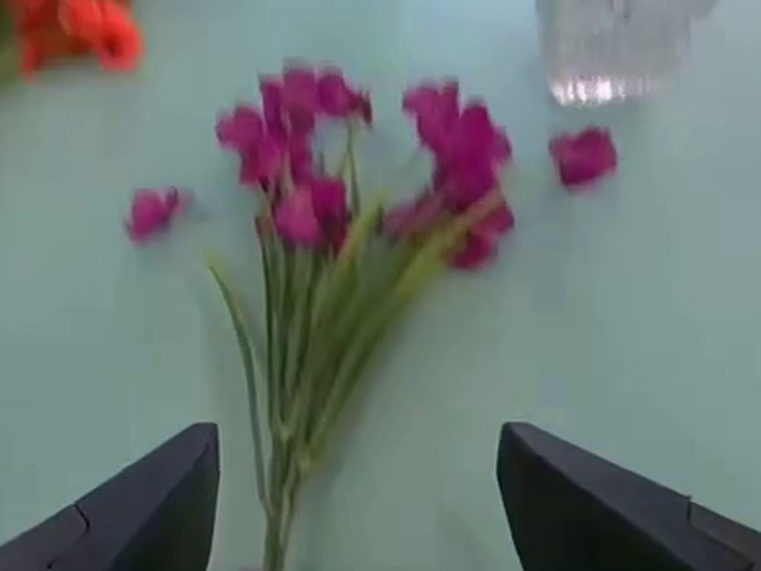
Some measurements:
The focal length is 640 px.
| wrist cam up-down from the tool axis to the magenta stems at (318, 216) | up: 12 mm |
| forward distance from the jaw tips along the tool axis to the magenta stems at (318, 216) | 178 mm |
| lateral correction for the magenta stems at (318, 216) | left: 9 mm |
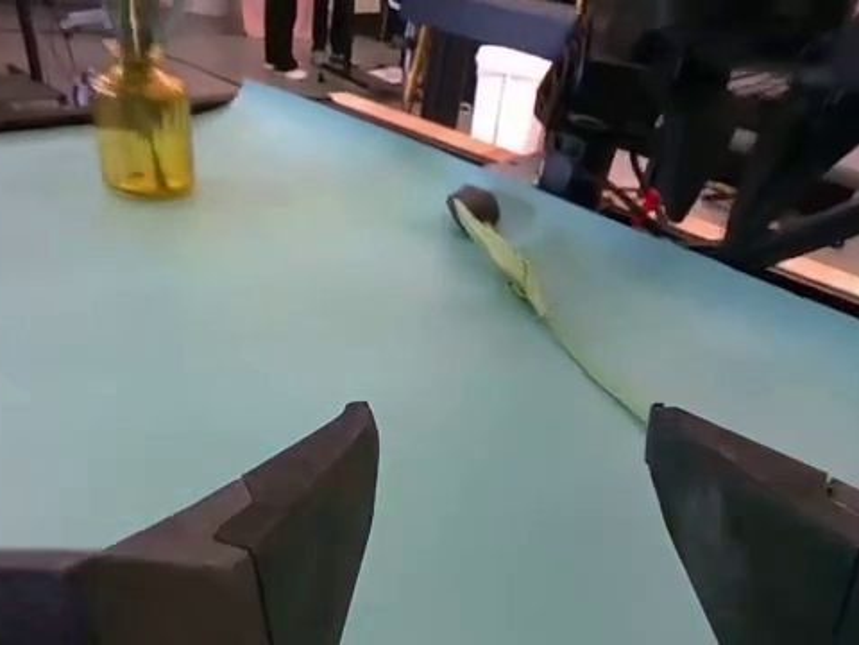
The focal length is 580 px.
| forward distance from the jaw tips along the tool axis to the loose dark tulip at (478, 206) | 346 mm |
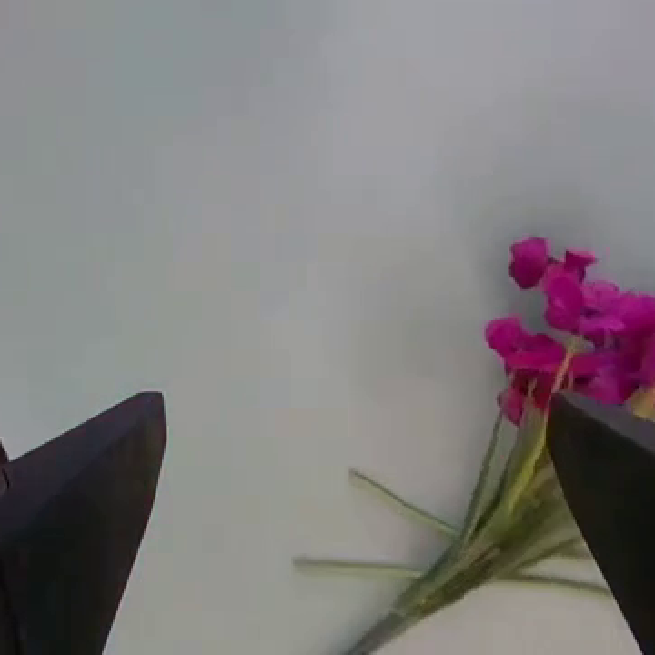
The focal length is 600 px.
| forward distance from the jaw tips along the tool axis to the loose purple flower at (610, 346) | 116 mm |
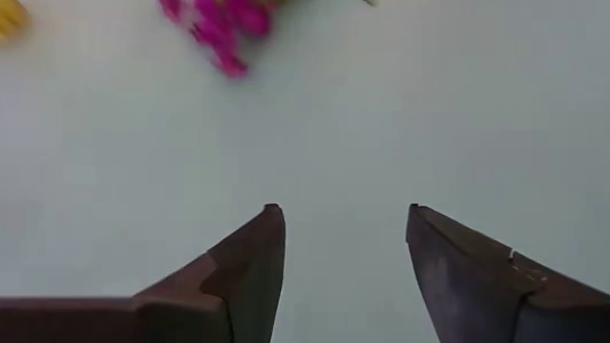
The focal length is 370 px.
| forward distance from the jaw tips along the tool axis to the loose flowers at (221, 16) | 222 mm |
